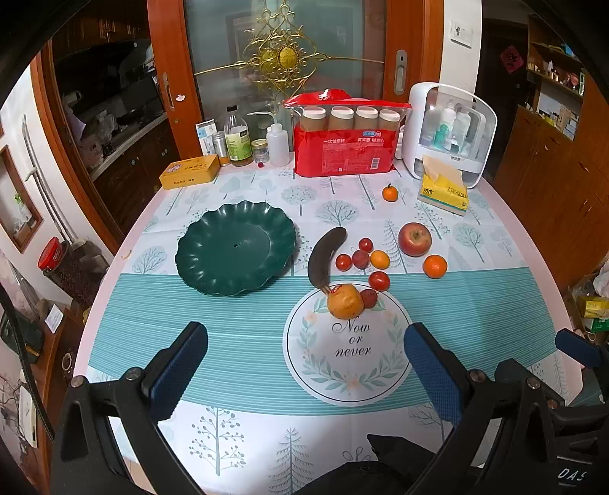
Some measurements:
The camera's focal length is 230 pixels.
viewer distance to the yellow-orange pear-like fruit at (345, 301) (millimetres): 319
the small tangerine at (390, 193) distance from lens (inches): 21
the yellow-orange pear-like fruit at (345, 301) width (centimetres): 5
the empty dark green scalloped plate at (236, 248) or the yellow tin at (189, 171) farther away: yellow tin
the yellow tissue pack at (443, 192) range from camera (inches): 19
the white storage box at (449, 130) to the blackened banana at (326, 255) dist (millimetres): 557
